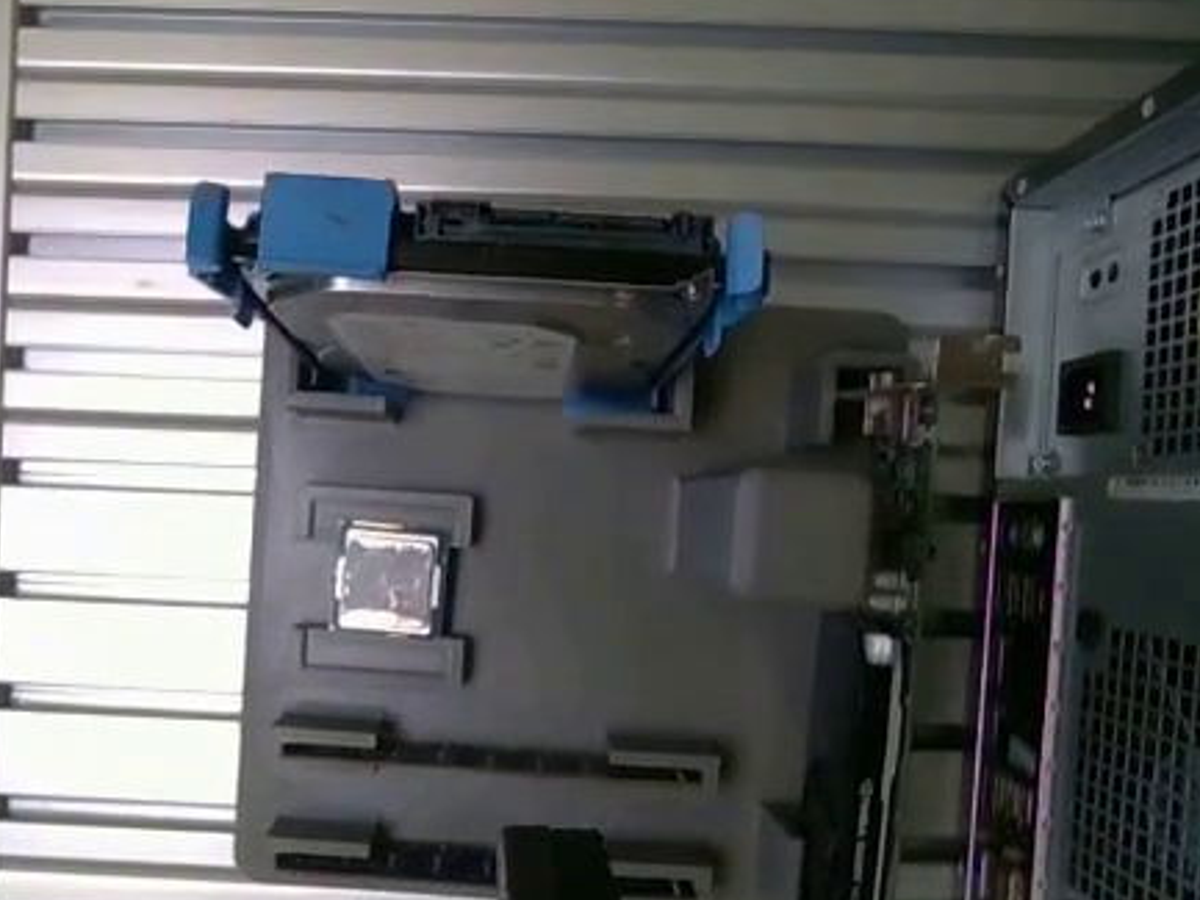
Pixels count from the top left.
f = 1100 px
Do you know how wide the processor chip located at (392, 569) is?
~34 millimeters
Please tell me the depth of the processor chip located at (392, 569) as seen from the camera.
~358 millimeters
